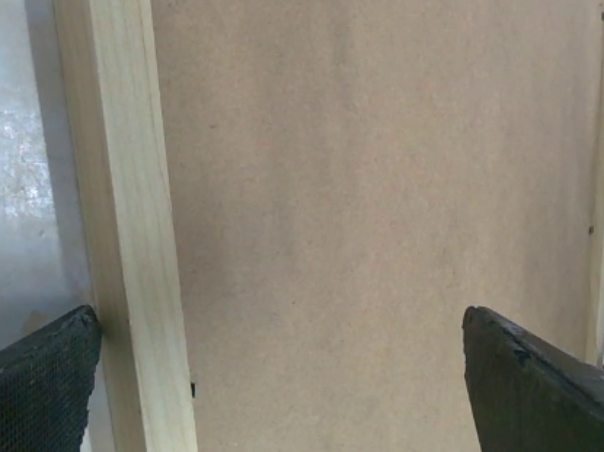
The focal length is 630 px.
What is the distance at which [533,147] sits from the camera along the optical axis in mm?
311

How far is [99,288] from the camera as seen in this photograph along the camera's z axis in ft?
0.482

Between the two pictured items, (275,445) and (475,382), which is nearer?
(475,382)

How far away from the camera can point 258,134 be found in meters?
0.176

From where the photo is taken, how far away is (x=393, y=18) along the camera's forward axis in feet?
0.709

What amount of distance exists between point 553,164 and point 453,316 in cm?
11.5

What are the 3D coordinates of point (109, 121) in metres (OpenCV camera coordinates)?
(-0.042, -0.023, 0.135)

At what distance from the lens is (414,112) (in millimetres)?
232

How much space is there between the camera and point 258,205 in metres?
0.178

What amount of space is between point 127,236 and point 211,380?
0.173ft

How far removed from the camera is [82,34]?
132 mm

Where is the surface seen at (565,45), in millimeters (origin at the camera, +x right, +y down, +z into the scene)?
(134, -92, 327)

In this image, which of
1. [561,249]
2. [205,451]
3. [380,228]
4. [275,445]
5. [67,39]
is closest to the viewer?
[67,39]

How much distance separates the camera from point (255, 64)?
17.2 centimetres

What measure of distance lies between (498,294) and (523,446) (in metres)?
0.198

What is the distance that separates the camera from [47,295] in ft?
0.465

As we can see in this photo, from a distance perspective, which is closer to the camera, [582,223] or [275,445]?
[275,445]

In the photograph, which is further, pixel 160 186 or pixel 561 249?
pixel 561 249

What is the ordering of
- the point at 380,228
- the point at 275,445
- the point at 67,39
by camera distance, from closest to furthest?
the point at 67,39, the point at 275,445, the point at 380,228

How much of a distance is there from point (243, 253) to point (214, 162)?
2.8 centimetres

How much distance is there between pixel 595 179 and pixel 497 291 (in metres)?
0.134

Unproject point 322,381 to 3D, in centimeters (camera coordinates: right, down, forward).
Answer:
(0.7, 5.2, 20.9)

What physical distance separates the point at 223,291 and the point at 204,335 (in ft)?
0.043
